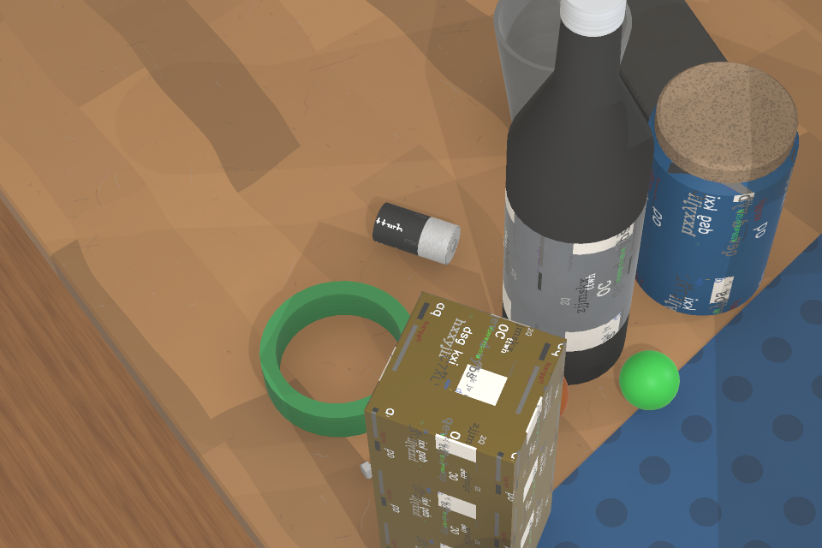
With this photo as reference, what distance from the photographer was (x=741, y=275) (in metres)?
0.933

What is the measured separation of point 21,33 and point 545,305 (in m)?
0.467

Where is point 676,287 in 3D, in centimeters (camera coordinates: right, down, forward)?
(16.0, 0.8, 94.4)

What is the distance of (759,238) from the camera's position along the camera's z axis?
2.977 ft

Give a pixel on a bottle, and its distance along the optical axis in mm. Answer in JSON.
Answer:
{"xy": [578, 194], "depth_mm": 788}

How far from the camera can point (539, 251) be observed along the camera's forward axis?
837 mm

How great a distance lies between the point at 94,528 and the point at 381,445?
115.1 centimetres

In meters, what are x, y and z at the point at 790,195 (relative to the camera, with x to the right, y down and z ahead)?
(0.246, -0.051, 1.018)

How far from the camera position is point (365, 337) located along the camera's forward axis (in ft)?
3.179

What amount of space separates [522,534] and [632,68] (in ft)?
1.278

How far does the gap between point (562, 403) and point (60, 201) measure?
0.364 metres

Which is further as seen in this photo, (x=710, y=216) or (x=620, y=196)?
(x=710, y=216)

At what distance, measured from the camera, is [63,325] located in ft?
6.479

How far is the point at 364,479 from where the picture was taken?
91.6 centimetres

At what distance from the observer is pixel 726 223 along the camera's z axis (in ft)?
2.890

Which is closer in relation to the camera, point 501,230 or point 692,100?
point 692,100

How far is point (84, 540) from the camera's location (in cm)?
181.2

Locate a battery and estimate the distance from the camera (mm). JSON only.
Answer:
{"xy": [416, 233], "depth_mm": 982}

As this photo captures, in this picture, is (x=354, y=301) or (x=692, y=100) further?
(x=354, y=301)
